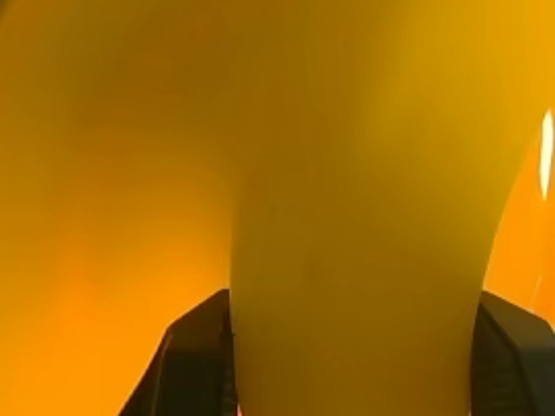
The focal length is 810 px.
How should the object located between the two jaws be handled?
It should be held with a gentle, steady grip, as its firmness is not evident.
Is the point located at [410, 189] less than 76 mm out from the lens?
no
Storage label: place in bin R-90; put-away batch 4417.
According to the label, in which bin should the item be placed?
The item should be placed in bin R-90.
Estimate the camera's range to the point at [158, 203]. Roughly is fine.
169 mm
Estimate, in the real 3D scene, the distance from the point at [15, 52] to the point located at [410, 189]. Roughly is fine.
79 mm
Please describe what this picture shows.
The picture is a close view of a smooth, dull yellow object between two dark gripper jaws, set against a bright orange background.
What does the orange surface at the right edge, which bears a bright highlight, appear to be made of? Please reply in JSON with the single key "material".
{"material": "plastic"}
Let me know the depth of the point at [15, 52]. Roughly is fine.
142 mm
